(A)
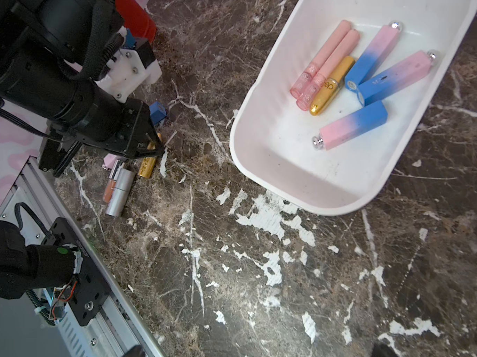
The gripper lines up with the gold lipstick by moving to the right.
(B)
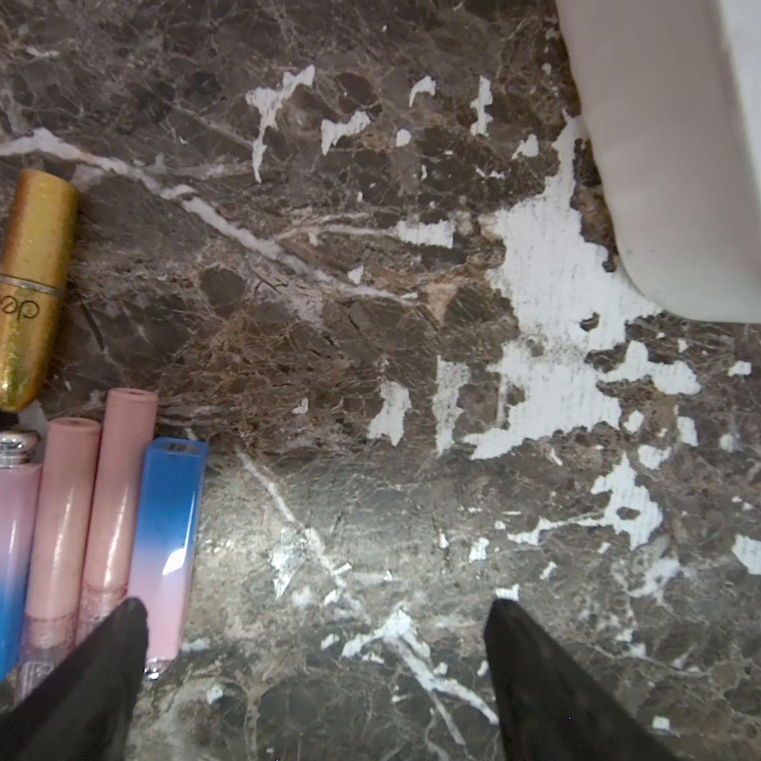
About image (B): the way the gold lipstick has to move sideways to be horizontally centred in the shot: right.
